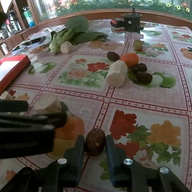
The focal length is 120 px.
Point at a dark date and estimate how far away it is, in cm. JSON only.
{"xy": [94, 142], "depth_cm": 11.0}
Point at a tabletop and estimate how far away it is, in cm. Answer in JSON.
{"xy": [162, 98], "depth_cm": 14.9}
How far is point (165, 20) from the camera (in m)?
0.712
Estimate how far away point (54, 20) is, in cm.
101.3
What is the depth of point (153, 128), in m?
0.127
